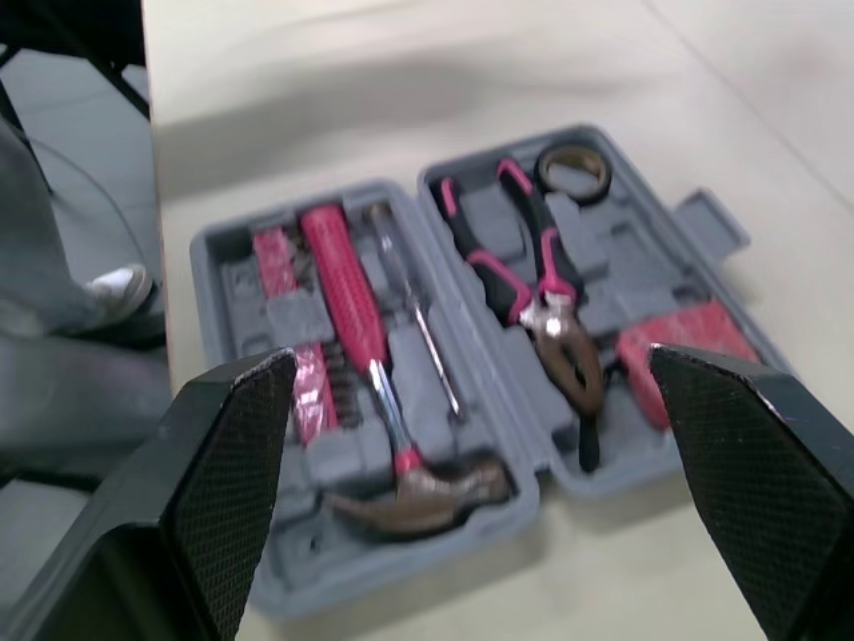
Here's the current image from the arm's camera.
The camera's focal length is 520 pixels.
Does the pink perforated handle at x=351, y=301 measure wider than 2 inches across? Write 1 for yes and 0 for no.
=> 0
